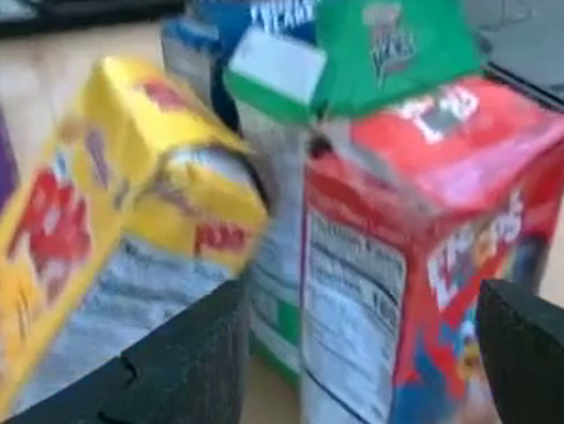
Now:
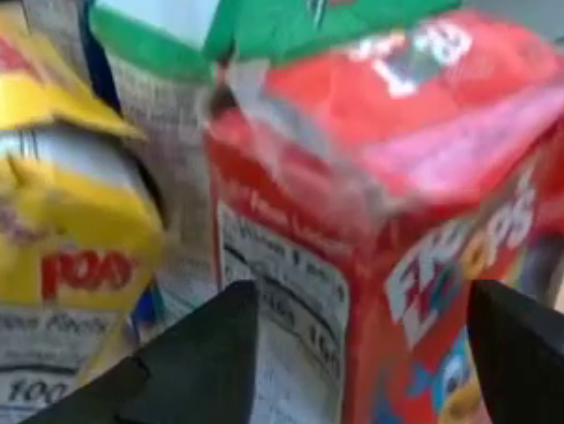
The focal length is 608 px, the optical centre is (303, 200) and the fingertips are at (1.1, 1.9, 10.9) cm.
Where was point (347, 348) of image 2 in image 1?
[403, 304]
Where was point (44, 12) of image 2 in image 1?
[181, 61]
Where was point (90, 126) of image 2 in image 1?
[230, 148]
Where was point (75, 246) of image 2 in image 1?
[216, 222]
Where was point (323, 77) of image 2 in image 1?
[384, 128]
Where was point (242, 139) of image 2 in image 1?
[336, 169]
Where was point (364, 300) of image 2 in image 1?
[415, 272]
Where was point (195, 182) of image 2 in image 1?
[292, 191]
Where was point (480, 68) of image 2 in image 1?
[483, 122]
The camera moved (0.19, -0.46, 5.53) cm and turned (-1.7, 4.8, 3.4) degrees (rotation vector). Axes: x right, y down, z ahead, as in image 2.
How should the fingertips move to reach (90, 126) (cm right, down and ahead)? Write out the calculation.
Match in image 1: (230, 148)
Lens distortion: small
Without the rotation = (230, 148) rotated by (1.7, -4.8, -3.4) degrees = (174, 135)
Shift in x = 174 - 90 = 84 px
Pixels from centre = 174 - 303 = -129 px
Depth = (focal length * move right - pixels from centre * move ahead) / shift = (608 * 0.19 - (-129) * 5.53) / 84 = (115.52 - (-713.37)) / 84 = 828.89 / 84 = 9.9 cm
Right of the camera = (x - centre x) * depth / focal length = (90 - 303) * 9.9 / 608 = -3.5 cm
Down from the camera = (y - centre y) * depth / focal length = (126 - 200) * 9.9 / 608 = -1.2 cm
Offset = (right, down, depth) - fingertips = (-3.5, -1.2, 9.9) - (1.1, 1.9, 10.9) = (-4.6, -3.1, -1.0) cm
Would the fingertips close on that exact spot? no
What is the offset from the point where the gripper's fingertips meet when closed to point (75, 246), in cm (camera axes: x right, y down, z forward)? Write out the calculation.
Match in image 1: (216, 222)
Lens distortion: small
Without the rotation = (216, 222) rotated by (1.7, -4.8, -3.4) degrees = (164, 211)
Shift in x = 164 - 75 = 89 px
Pixels from centre = 164 - 303 = -139 px
Depth = (focal length * move right - pixels from centre * move ahead) / shift = (608 * 0.19 - (-139) * 5.53) / 89 = (115.52 - (-768.67)) / 89 = 884.19 / 89 = 9.9 cm
Right of the camera = (x - centre x) * depth / focal length = (75 - 303) * 9.9 / 608 = -3.7 cm
Down from the camera = (y - centre y) * depth / focal length = (246 - 200) * 9.9 / 608 = 0.7 cm
Offset = (right, down, depth) - fingertips = (-3.7, 0.7, 9.9) - (1.1, 1.9, 10.9) = (-4.8, -1.2, -1.0) cm
Would the fingertips close on that exact spot? maybe
